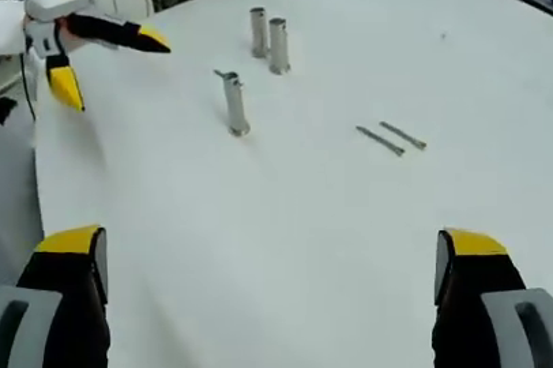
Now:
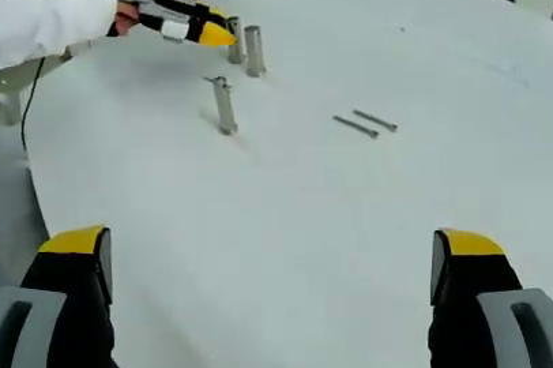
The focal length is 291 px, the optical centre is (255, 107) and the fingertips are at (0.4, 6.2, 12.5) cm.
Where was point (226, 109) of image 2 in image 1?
[237, 108]
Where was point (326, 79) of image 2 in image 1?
[353, 83]
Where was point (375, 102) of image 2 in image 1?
[403, 114]
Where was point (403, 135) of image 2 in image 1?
[431, 154]
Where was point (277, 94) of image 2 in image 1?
[298, 94]
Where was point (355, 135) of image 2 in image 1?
[378, 149]
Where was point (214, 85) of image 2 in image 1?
[224, 81]
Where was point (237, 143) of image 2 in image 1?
[249, 145]
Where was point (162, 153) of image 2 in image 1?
[166, 149]
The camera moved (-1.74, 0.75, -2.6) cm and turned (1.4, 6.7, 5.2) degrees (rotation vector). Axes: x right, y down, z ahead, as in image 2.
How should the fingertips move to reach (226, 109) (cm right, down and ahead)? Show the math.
Same point in image 1: (237, 108)
Lens distortion: small
Corrected for the turn = (237, 108) rotated by (-1.4, -6.7, -5.2) degrees = (203, 118)
Disparity in x = 203 − 226 = -23 px
Pixels from centre = 203 − 255 = -52 px
Depth = (focal length × move right − pixels from centre × move ahead) ÷ disparity = (291 × (-1.74) − (-52) × (-2.6)) ÷ (-23) = (-506.34 − 135.2) ÷ (-23) = -641.54 ÷ (-23) = 27.9 cm
Right of the camera = (x − centre x) × depth ÷ focal length = (226 − 255) × 27.9 ÷ 291 = -2.8 cm
Down from the camera = (y − centre y) × depth ÷ focal length = (109 − 107) × 27.9 ÷ 291 = 0.2 cm
Offset = (right, down, depth) − fingertips = (-2.8, 0.2, 27.9) − (0.4, 6.2, 12.5) = (-3.2, -6.0, 15.4) cm
Would the fingertips close on that exact spot? no
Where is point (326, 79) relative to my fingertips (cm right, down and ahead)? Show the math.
Same point in image 1: (353, 83)
Lens distortion: too large to triangulate
Depth ≈ 35.7 cm
Right of the camera = (x − centre x) × depth ÷ focal length = (326 − 255) × 35.7 ÷ 291 = 8.7 cm
Down from the camera = (y − centre y) × depth ÷ focal length = (79 − 107) × 35.7 ÷ 291 = -3.4 cm
Offset = (right, down, depth) − fingertips = (8.7, -3.4, 35.7) − (0.4, 6.2, 12.5) = (8.3, -9.6, 23.2) cm
Would the fingertips close on that exact spot? no
